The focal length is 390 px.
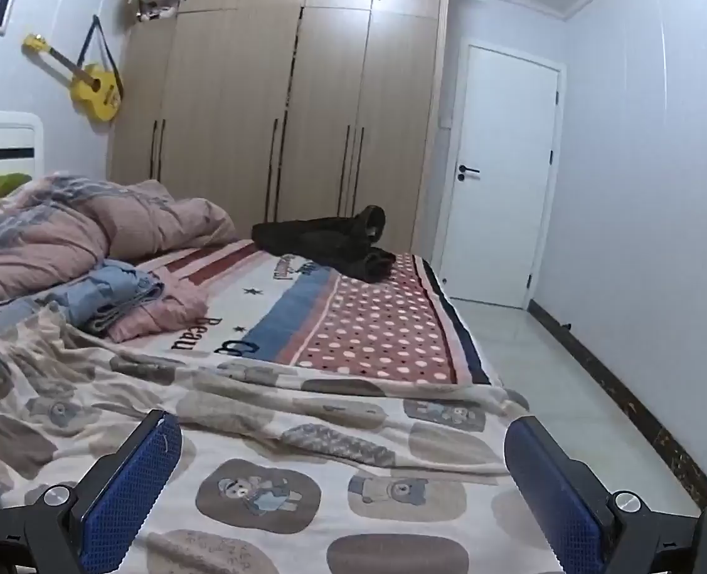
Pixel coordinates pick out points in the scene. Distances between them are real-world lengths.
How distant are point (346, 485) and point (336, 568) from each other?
0.323 ft

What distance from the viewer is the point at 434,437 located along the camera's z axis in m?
0.43

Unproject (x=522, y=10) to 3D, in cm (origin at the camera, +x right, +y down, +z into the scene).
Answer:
(144.2, -235.8, 241.6)

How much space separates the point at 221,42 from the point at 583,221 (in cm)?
265.5

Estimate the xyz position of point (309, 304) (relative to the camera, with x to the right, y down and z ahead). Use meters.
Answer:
(-0.106, 0.043, 0.926)

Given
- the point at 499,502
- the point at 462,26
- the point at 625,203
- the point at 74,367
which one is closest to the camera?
the point at 499,502

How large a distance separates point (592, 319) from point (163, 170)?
9.392 ft

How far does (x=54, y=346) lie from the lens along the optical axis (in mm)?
427

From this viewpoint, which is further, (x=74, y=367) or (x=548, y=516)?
(x=74, y=367)

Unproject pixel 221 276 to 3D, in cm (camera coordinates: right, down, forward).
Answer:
(-36.6, -3.1, 102.6)

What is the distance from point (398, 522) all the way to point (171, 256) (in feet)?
3.74

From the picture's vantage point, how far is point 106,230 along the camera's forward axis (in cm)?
100.4

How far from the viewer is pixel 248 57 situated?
2.08 metres

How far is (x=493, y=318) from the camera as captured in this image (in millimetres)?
3030

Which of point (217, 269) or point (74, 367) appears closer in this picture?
point (74, 367)

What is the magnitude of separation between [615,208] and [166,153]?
2828 millimetres

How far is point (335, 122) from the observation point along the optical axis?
2.17 m

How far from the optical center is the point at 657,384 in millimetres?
1306

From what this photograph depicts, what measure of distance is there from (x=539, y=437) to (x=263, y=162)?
7.779ft

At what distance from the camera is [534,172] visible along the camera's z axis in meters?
2.76

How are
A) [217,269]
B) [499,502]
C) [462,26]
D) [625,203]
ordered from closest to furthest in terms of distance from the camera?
[499,502] < [217,269] < [625,203] < [462,26]

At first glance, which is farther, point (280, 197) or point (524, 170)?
point (524, 170)

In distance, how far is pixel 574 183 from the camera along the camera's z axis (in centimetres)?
239.7
